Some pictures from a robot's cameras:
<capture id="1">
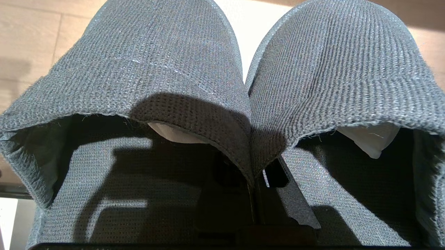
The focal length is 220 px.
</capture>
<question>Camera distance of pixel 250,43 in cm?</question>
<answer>60.6 cm</answer>
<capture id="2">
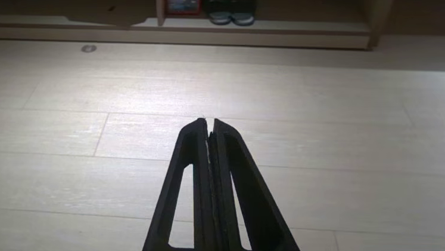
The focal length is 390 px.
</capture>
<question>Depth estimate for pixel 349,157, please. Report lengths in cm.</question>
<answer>110.5 cm</answer>
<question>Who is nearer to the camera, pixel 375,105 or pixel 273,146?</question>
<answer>Pixel 273,146</answer>
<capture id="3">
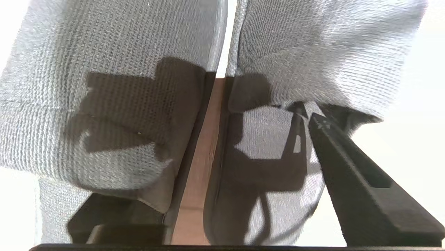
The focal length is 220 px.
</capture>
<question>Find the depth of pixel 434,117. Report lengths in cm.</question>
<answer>16.0 cm</answer>
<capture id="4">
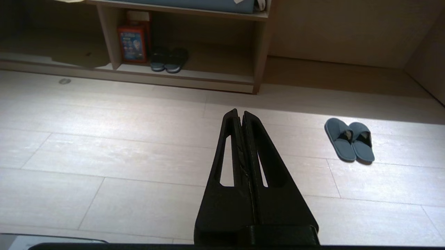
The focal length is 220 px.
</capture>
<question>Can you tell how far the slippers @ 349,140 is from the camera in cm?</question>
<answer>106.4 cm</answer>
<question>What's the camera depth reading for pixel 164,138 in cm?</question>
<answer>100.5 cm</answer>
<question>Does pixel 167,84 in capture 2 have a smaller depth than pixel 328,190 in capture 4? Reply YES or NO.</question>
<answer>NO</answer>
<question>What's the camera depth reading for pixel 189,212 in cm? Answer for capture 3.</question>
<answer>18.3 cm</answer>
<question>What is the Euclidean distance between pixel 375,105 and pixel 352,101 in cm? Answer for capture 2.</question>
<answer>6.8 cm</answer>
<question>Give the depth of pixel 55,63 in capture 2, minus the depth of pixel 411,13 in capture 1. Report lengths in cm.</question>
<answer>75.5 cm</answer>
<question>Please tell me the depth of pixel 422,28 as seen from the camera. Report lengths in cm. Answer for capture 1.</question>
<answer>62.7 cm</answer>
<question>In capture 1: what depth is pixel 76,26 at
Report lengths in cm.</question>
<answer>58.6 cm</answer>
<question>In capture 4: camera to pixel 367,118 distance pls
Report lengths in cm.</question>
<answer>123.6 cm</answer>
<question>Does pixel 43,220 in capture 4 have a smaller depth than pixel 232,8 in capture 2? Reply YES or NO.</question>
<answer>YES</answer>
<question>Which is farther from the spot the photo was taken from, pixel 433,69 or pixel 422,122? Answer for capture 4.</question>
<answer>Pixel 433,69</answer>
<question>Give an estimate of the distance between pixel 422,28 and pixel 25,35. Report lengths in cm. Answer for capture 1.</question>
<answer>107.3 cm</answer>
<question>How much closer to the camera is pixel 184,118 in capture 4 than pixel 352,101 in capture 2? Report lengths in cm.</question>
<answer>18.8 cm</answer>
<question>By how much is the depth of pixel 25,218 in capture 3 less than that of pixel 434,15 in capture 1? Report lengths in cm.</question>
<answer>45.0 cm</answer>
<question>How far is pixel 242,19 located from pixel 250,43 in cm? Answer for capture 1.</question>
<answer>7.2 cm</answer>
